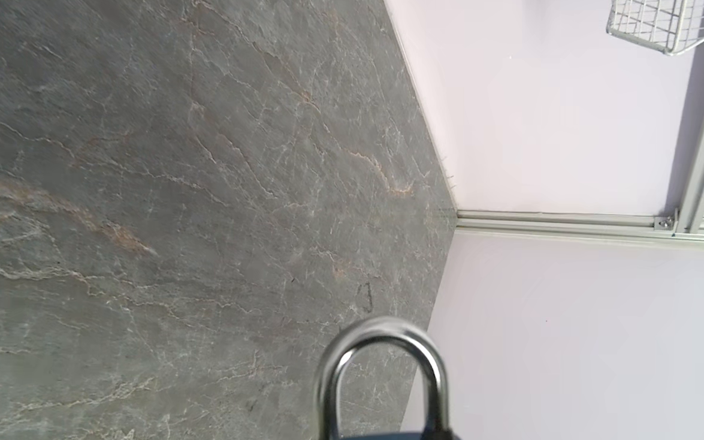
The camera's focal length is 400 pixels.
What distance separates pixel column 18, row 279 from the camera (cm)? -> The camera is 22.1 cm from pixel column 18, row 279.
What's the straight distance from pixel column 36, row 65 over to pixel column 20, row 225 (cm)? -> About 7.9 cm, straight-line.
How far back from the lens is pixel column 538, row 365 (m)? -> It's roughly 0.644 m from the lens.
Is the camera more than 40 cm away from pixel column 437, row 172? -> Yes.
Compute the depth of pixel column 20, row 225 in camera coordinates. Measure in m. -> Around 0.221 m.
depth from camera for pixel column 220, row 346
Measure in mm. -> It's roughly 329 mm from the lens.
